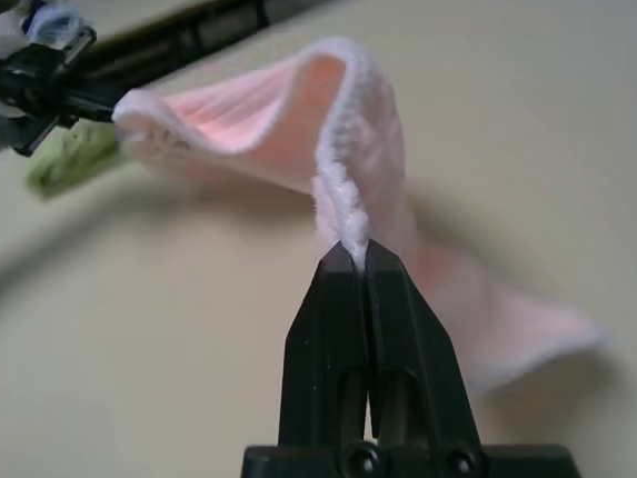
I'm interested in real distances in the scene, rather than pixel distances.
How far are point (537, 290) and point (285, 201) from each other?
0.23 m

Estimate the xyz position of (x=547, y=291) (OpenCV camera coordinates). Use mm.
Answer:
(161, 37, 305)

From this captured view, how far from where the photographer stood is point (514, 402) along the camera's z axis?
262 mm

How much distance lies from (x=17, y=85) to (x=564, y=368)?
455mm

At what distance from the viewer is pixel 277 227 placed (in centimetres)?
40.5

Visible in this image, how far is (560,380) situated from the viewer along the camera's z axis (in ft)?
0.87

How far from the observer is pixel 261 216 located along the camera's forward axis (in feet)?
1.38

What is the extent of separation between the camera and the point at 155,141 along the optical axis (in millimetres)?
360

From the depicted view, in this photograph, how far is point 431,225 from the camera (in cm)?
36.4

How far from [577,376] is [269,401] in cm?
19.6

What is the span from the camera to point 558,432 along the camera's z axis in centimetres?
24.9

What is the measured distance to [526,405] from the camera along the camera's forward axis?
0.853 feet

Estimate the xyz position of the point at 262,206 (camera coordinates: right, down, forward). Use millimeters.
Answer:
(-54, -32, 429)

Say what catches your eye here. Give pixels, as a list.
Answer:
- towel [350, 131]
